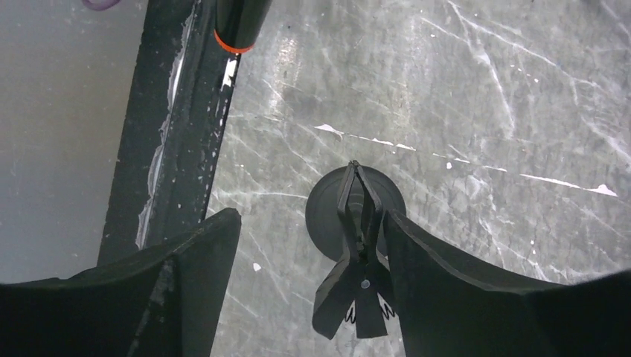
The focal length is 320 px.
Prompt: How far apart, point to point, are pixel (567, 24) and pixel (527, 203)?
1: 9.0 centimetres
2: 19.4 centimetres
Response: 2

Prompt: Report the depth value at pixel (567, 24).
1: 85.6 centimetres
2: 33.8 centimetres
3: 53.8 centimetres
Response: 2

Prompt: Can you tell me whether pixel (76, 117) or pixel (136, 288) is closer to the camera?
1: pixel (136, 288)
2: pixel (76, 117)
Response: 1

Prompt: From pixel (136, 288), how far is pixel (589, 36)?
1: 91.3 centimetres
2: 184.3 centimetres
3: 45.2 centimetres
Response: 3

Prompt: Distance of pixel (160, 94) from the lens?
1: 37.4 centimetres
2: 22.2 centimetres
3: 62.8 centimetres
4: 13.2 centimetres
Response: 1

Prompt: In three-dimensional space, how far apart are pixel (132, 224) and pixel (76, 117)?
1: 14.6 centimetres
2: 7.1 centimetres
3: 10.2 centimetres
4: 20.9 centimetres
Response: 1

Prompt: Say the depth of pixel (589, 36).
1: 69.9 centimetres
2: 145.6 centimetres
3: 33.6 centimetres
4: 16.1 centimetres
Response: 3

